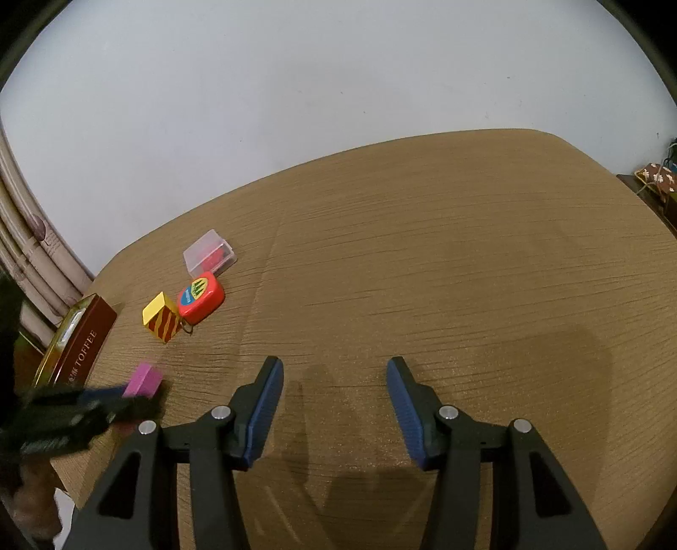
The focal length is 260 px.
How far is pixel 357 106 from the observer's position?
35.9 cm

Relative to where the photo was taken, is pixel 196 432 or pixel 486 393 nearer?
pixel 196 432

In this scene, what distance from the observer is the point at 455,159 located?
0.977 ft

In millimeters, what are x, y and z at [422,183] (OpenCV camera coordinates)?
(99, -126, 273)

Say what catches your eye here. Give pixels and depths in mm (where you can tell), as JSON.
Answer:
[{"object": "curtain", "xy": [26, 254]}, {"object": "tin", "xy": [81, 339]}, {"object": "brown table", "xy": [466, 254], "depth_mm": 186}, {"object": "pink block", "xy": [144, 379], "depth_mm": 155}]

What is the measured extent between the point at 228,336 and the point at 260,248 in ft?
0.375

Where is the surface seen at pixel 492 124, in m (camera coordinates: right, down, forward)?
(0.281, -0.304, 0.337)

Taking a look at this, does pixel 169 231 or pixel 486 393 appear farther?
pixel 169 231

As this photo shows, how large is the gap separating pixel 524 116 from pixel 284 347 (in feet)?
1.782

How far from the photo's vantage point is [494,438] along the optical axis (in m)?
0.065

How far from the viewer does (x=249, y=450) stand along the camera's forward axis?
2.72 inches

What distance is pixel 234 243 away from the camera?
0.309 m

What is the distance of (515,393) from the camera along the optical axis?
0.110 metres

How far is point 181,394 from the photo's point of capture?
175 mm

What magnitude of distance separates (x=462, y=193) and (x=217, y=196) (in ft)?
1.611

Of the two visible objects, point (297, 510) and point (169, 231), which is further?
point (169, 231)

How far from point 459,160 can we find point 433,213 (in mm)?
142

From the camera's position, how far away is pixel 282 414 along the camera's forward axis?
14.5cm
